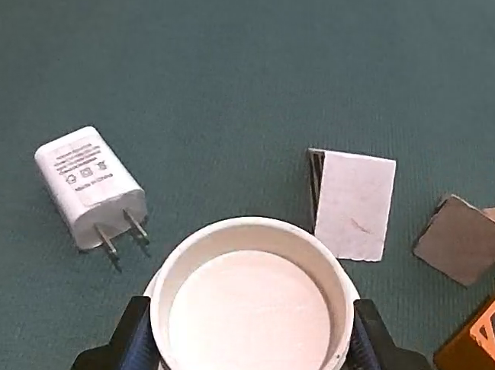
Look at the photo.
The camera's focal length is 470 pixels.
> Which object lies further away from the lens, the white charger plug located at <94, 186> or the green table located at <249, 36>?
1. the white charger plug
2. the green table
2. the green table
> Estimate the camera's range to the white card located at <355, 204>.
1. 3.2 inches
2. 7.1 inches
2. 7.1 inches
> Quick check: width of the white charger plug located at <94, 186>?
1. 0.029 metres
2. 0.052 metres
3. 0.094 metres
1. 0.029 metres
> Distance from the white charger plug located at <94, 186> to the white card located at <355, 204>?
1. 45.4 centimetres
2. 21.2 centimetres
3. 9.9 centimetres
3. 9.9 centimetres
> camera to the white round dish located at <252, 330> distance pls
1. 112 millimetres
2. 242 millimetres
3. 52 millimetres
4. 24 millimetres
1. 112 millimetres
